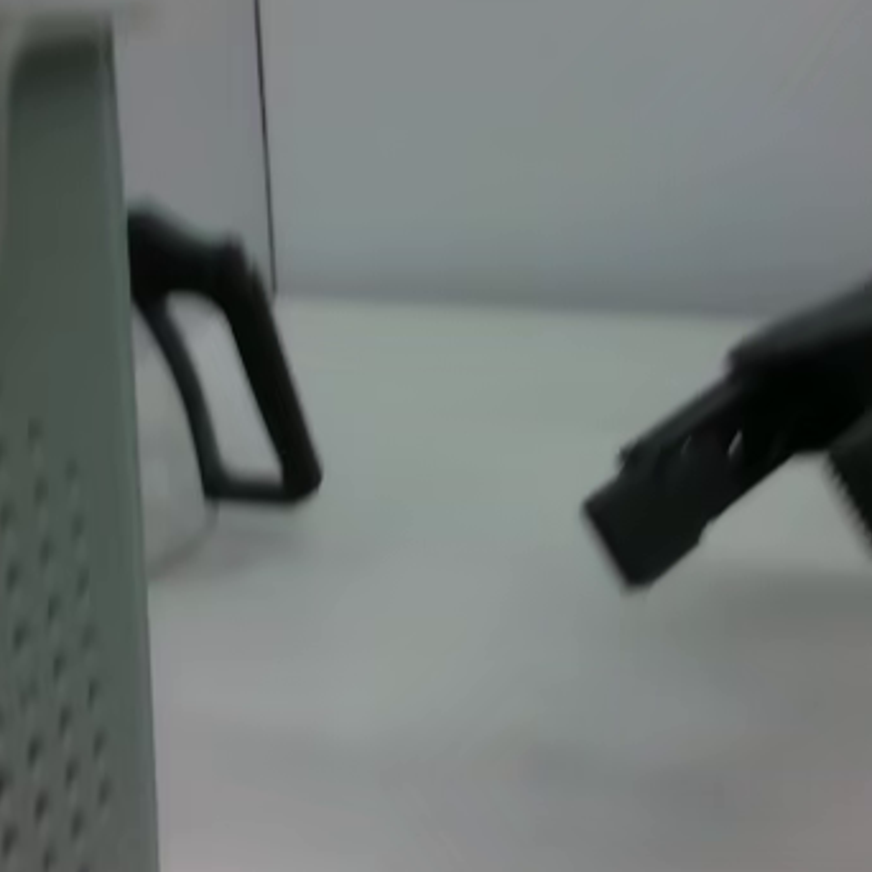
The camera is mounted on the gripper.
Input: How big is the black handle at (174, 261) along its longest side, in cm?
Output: 9.9 centimeters.
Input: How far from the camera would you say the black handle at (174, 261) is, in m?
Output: 0.474 meters.
